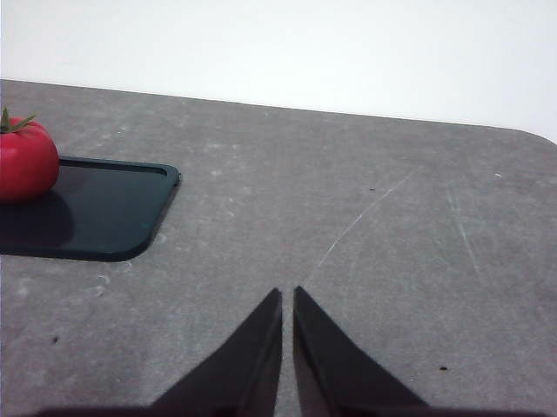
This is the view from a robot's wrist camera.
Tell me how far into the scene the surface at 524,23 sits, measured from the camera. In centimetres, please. Approximately 65.1 cm.
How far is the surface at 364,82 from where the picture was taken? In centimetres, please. Approximately 69.3 cm.
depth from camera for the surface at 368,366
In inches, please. Approximately 3.1 in.
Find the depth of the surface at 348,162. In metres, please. Approximately 0.531 m.
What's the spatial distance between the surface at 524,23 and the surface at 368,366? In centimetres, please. Approximately 76.6 cm.
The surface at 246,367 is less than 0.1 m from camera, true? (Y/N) Y.
